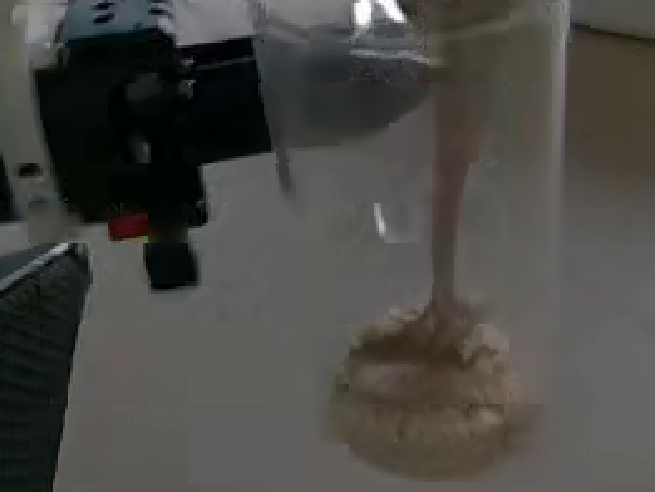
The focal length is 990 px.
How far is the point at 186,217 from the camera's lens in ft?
0.906

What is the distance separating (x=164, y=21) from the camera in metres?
0.261

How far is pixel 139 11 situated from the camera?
0.861 feet

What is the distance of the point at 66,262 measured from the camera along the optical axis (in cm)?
9.3

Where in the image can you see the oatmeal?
(425, 377)

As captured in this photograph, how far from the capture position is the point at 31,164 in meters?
0.258
